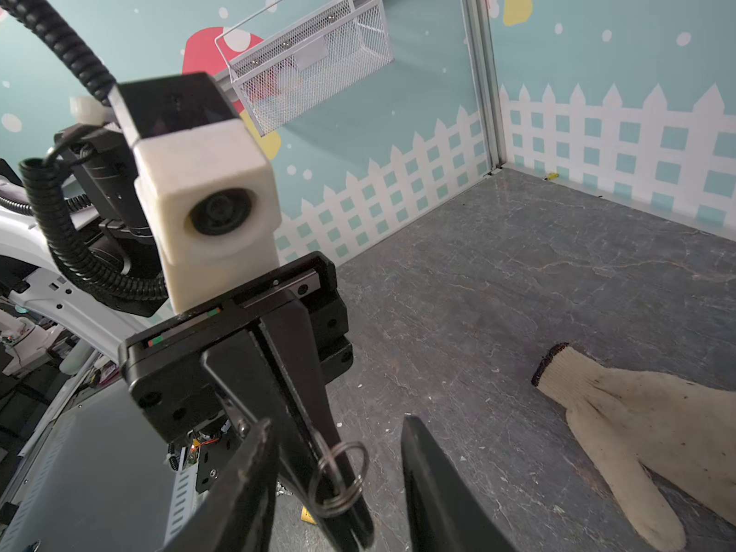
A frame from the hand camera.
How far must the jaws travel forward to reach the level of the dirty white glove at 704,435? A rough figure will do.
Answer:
11 cm
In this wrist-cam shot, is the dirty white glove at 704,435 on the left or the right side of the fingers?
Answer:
Right
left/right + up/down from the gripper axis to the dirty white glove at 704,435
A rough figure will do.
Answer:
Right: 32 cm, then down: 16 cm
